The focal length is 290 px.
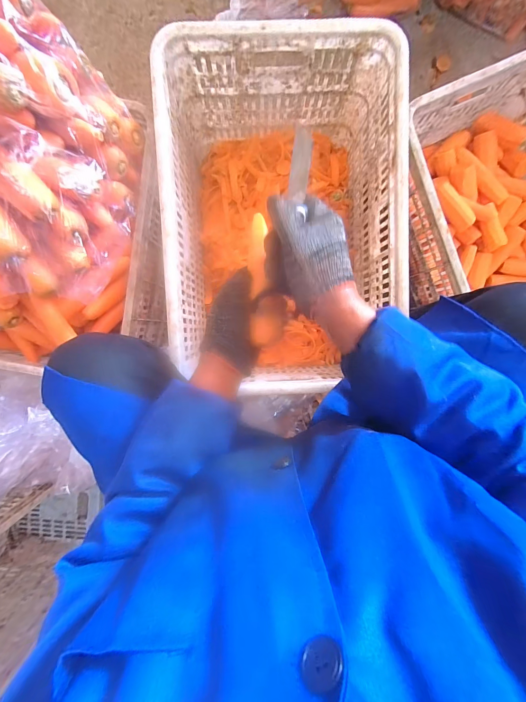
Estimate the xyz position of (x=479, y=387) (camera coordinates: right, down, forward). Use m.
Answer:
(0.202, 0.034, 0.272)

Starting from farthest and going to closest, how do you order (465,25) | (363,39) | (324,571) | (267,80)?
(465,25) > (267,80) > (363,39) > (324,571)

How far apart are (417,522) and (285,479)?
11.8 centimetres

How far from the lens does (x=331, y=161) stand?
735 mm

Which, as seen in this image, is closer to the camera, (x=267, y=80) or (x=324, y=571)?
(x=324, y=571)

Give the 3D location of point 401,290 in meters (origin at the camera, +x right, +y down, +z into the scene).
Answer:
(0.244, -0.106, 0.512)

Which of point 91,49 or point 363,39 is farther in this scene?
point 91,49

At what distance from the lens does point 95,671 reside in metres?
0.17

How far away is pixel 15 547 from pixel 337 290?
1188mm

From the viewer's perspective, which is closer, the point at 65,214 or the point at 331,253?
the point at 331,253

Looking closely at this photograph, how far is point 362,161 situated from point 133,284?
0.56 meters

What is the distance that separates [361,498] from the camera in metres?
0.21

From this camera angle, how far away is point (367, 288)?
0.64m

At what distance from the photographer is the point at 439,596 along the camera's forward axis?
0.485ft

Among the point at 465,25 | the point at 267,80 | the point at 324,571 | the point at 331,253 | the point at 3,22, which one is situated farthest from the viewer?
the point at 465,25

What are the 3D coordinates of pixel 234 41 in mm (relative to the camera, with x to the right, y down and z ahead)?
(-48, -521, 490)

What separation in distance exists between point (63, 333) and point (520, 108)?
1093 mm

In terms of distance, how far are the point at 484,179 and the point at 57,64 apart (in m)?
0.82

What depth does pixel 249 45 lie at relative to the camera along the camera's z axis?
0.50 meters

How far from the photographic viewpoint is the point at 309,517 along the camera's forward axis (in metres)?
0.22

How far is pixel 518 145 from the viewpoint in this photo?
67.0cm

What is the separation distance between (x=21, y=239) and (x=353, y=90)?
68.3 cm

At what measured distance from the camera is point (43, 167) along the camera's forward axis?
391 mm
